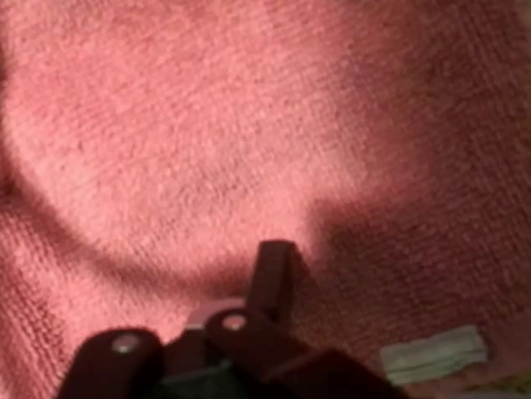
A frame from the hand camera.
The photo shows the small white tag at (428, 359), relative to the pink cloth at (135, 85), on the right.
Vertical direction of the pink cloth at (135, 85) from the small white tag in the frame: up
